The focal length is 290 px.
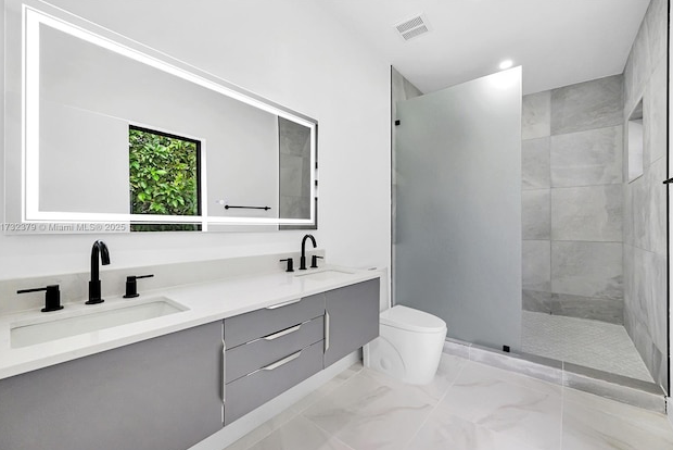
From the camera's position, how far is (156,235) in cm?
123

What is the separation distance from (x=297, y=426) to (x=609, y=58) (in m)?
3.89

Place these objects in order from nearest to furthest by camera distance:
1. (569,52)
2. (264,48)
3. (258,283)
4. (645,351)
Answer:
(258,283)
(264,48)
(645,351)
(569,52)

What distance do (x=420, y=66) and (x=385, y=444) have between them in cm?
299

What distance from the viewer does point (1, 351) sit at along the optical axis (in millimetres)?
635

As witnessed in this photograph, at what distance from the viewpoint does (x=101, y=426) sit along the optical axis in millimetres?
685

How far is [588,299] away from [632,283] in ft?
2.09

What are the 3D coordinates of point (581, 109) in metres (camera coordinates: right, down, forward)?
(2.62, -1.24, 3.18)

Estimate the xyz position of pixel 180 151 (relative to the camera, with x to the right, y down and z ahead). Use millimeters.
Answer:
(-706, -332, 1325)

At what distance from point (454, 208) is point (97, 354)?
7.98 feet

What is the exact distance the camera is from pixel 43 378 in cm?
61

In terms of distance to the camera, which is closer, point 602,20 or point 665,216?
point 665,216

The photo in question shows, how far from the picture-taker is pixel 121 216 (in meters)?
1.13

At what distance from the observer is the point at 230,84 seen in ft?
4.89

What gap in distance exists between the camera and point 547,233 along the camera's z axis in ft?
11.1

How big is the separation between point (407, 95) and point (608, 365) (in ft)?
9.31

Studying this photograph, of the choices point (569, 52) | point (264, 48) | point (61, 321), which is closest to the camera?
point (61, 321)

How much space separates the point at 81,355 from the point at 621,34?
12.3ft

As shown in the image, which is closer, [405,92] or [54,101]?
[54,101]

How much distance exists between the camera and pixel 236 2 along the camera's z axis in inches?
59.6

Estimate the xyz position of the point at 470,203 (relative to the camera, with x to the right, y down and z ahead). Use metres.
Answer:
(1.09, -0.17, 2.41)

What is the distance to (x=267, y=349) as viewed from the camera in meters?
1.06

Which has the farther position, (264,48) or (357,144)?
(357,144)
